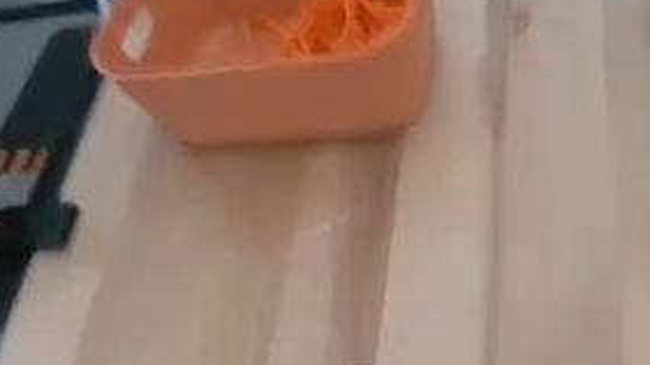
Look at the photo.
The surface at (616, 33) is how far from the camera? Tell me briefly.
Measured from the camera, the surface at (616, 33) is 0.353 m away.
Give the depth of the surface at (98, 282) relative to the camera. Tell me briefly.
The range from the camera to the surface at (98, 282) is 0.360 m.
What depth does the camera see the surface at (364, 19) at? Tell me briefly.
The depth of the surface at (364, 19) is 0.374 m.
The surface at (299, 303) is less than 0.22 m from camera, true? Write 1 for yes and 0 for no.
0
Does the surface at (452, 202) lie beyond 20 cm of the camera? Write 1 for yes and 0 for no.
1
